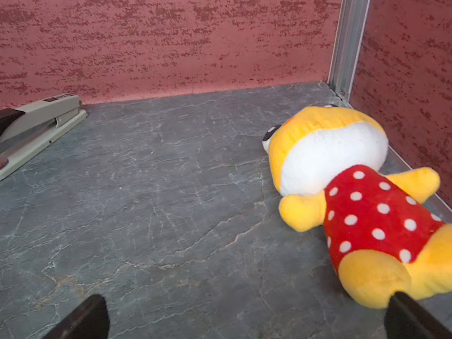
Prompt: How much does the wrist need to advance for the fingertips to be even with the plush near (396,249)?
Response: about 3.1 inches

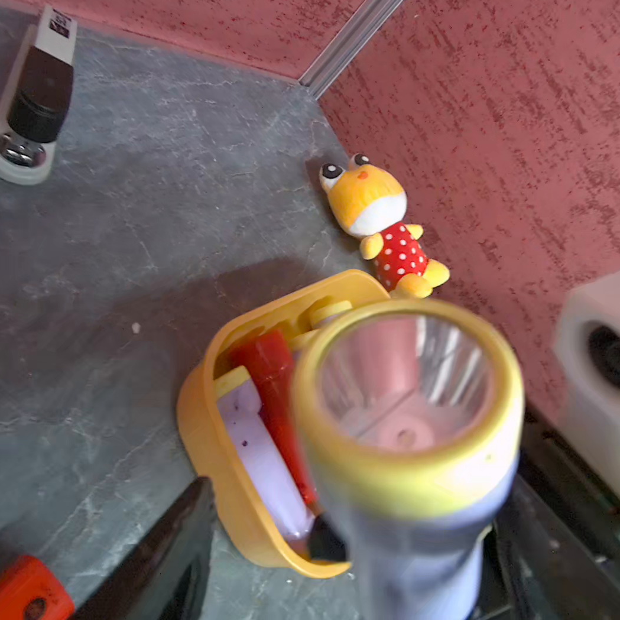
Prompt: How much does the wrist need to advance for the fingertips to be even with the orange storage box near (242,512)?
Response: about 3.4 inches

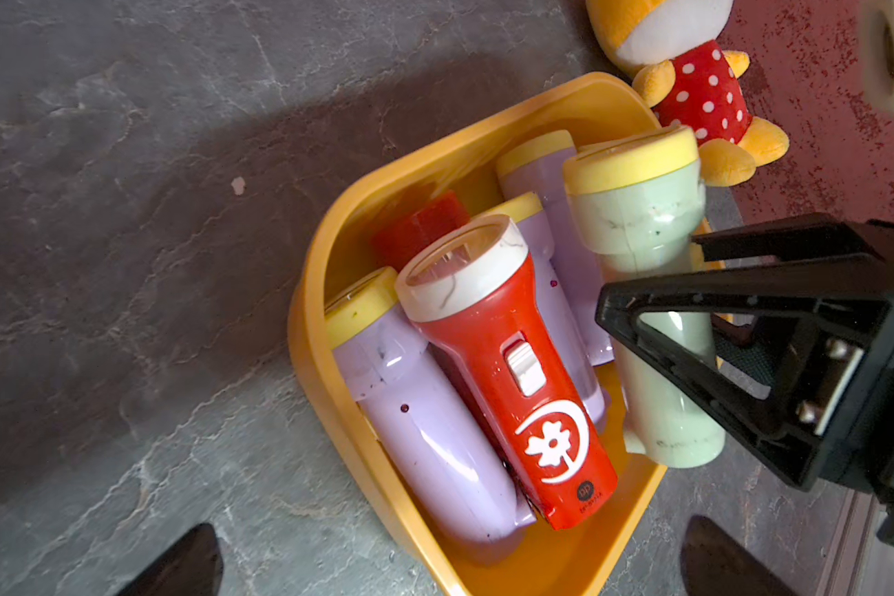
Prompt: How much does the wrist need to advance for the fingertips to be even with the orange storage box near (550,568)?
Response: about 2.1 inches

